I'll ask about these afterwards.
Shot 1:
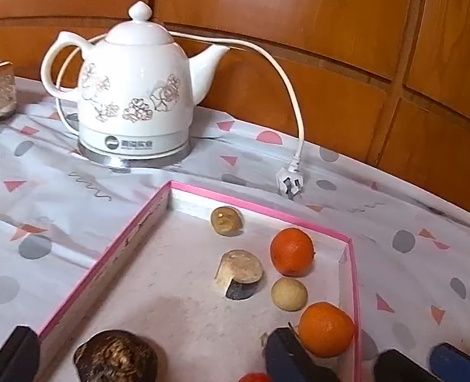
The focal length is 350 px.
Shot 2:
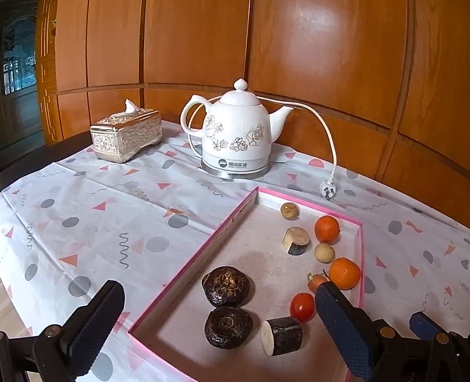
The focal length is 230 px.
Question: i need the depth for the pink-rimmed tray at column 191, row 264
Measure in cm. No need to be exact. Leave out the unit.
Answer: 23

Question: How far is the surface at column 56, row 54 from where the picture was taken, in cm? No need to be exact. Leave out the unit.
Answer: 79

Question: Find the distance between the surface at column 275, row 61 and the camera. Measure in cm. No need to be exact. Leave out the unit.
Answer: 49

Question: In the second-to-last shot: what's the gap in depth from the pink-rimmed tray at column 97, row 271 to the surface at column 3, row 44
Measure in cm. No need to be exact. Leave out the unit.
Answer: 33

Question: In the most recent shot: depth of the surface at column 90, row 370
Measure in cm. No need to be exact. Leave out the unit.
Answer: 13

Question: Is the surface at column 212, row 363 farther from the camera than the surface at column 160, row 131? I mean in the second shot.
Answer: No.

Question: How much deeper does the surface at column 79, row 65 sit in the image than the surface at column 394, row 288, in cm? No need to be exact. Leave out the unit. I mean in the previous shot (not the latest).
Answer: 22

